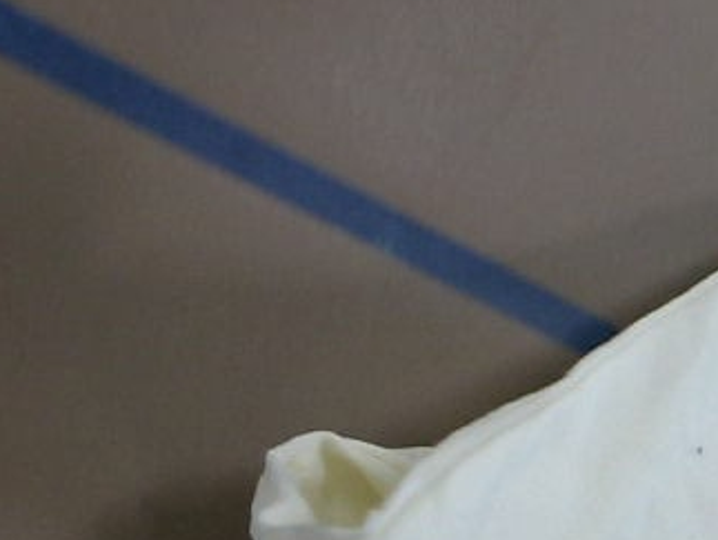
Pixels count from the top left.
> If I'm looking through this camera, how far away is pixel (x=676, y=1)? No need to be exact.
Its depth is about 0.28 m.
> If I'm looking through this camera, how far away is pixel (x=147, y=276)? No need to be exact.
Its depth is about 0.19 m.
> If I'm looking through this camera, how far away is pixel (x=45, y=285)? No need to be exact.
Its depth is about 0.18 m.
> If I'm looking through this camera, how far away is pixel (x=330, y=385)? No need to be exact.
Its depth is about 0.21 m.
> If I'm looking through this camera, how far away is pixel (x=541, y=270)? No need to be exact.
Its depth is about 0.24 m.
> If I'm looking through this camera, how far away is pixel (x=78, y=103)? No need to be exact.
Its depth is about 0.19 m.
